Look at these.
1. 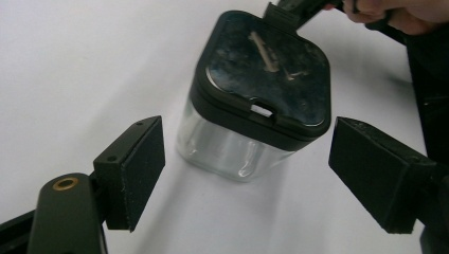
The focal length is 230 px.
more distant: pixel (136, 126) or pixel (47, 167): pixel (47, 167)
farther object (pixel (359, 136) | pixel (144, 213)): pixel (144, 213)
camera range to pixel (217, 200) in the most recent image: 0.165 metres
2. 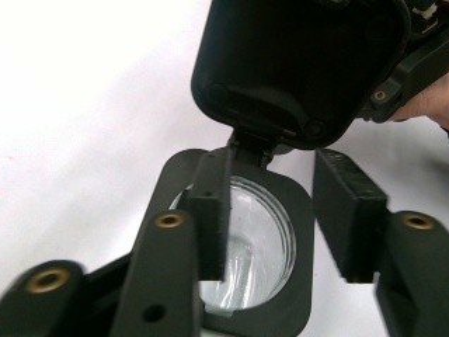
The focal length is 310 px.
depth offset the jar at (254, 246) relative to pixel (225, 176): 0.042 metres
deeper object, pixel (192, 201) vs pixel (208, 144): pixel (208, 144)
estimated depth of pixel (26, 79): 0.237 metres
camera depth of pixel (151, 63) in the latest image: 0.279 metres
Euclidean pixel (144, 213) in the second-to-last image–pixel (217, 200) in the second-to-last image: 0.050 metres
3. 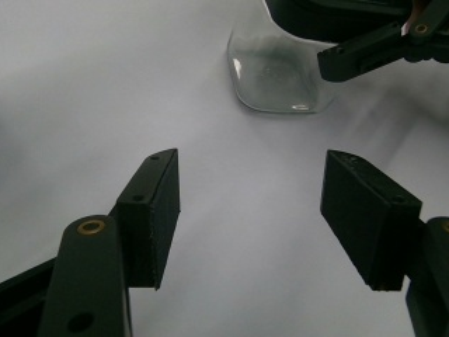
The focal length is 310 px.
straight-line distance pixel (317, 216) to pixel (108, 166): 0.128 metres
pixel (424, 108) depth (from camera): 0.271 metres
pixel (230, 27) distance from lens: 0.244 metres
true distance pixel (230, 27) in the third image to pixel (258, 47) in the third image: 0.028 metres
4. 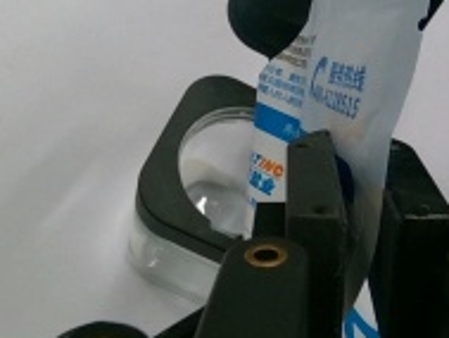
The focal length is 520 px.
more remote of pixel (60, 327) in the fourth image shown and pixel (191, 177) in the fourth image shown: pixel (191, 177) in the fourth image shown
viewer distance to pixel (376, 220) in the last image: 0.086 metres
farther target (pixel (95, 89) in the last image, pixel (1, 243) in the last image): pixel (95, 89) in the last image
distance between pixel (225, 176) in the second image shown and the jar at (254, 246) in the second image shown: 0.054 metres
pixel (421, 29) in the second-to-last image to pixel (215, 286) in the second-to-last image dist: 0.178 metres
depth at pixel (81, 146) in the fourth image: 0.283 metres
